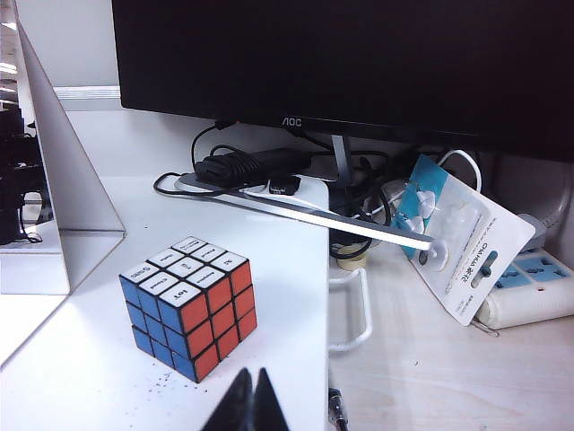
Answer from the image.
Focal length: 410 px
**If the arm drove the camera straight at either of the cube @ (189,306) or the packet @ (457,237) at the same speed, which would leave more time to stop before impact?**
the packet

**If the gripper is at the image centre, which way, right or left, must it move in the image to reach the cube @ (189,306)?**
left

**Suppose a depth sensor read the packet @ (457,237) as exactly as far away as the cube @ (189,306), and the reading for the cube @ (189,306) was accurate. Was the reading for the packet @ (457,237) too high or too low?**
too low

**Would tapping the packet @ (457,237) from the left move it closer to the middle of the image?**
no

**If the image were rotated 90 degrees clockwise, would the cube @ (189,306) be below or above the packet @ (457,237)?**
above

